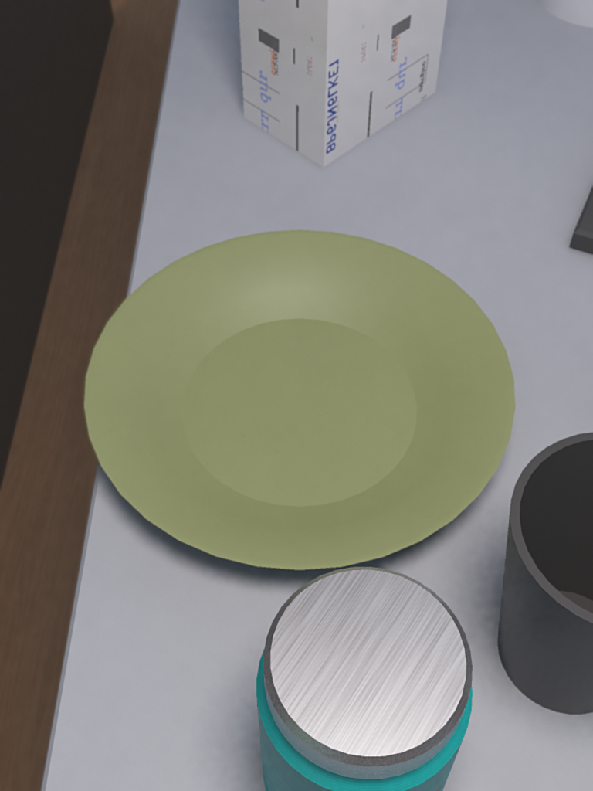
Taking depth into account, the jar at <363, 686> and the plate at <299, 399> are 198 millimetres apart.
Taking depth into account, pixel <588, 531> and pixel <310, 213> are 246 millimetres apart.
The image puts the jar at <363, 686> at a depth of 272 millimetres.
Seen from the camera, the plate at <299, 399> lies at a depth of 454 millimetres.
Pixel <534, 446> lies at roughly 443 millimetres from the camera.
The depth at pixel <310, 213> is 536 millimetres.
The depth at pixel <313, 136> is 549 millimetres.
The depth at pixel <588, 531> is 367 millimetres.
